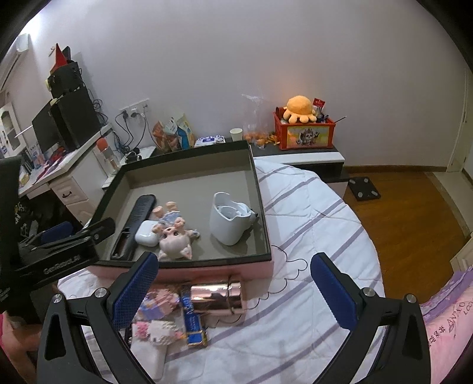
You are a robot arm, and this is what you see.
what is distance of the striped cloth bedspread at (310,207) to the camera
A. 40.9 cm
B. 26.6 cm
B
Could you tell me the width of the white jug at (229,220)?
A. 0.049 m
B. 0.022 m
A
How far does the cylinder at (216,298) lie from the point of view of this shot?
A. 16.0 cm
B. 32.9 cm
A
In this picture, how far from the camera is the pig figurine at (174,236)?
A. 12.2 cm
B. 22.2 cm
B
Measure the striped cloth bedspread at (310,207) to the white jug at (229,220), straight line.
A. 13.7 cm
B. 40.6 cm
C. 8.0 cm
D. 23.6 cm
A
